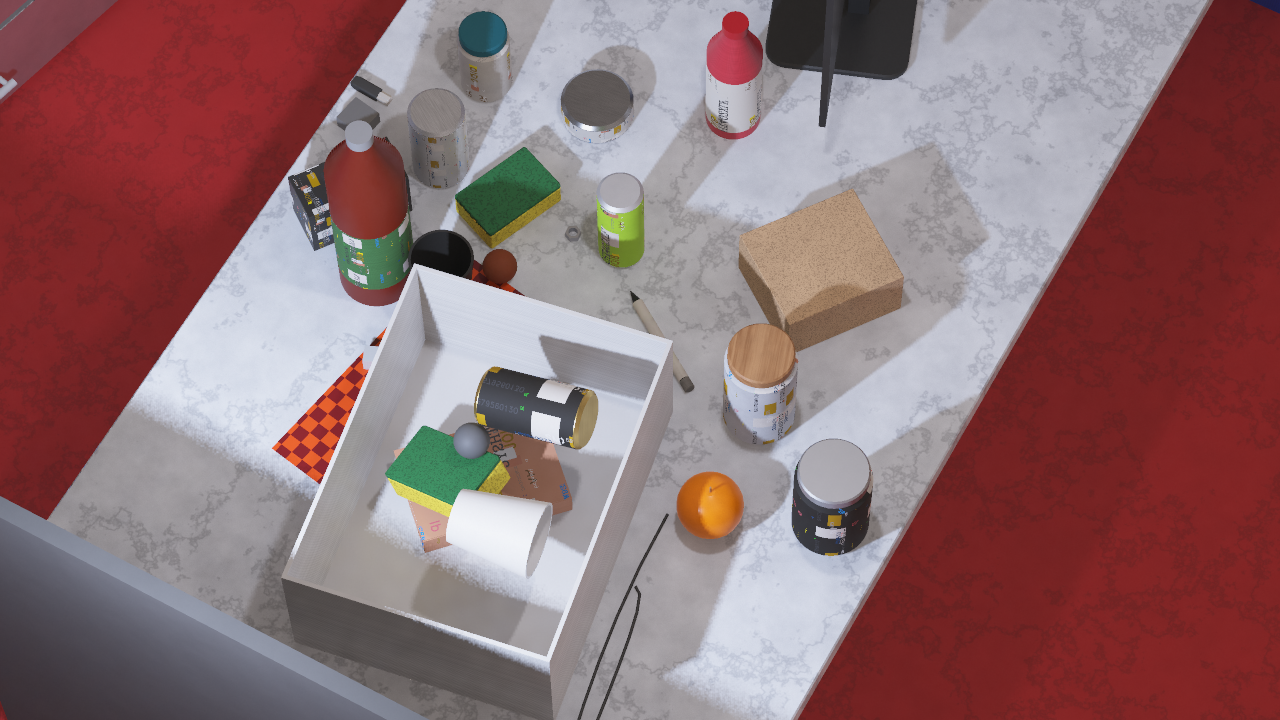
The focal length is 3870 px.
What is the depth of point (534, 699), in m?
4.13
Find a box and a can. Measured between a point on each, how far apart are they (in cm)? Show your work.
Box: at (821, 270), depth ≈ 435.3 cm
Can: at (438, 138), depth ≈ 439.0 cm
Offset in the image plane ≈ 45.8 cm
Depth offset = 439.0 − 435.3 = 3.7 cm
Distance = √(offset in the image plane² + depth offset²) = √(45.8² + 3.7²) = 45.9 cm
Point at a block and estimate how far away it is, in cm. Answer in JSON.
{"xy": [358, 113], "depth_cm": 451.9}
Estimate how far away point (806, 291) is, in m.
4.34
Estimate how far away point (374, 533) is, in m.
4.28
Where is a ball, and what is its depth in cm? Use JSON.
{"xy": [499, 266], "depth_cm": 440.1}
